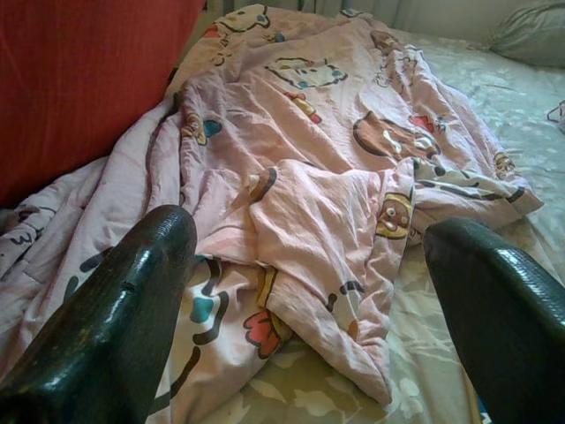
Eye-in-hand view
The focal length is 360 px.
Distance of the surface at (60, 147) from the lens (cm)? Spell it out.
Forty-two centimetres

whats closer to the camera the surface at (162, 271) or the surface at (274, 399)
The surface at (162, 271)

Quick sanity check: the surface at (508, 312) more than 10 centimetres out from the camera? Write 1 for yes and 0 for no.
0

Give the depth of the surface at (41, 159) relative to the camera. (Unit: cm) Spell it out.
Forty centimetres

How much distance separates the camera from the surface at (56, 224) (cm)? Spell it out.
Thirty-eight centimetres

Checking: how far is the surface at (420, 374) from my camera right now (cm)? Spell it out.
Forty centimetres

